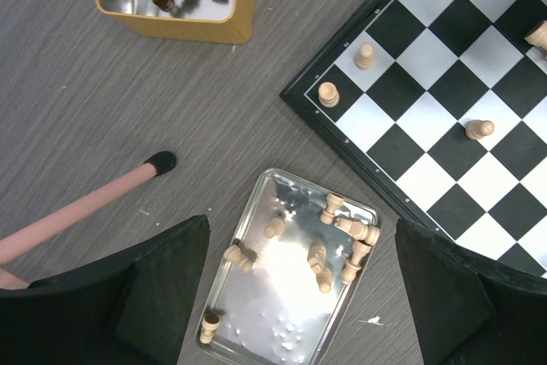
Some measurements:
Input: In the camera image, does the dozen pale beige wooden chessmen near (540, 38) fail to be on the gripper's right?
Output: No
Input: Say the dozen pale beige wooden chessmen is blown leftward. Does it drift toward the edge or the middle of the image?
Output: The middle
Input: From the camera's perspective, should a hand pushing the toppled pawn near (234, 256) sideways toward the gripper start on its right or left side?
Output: Left
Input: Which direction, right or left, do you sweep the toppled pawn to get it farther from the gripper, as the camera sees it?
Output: Left
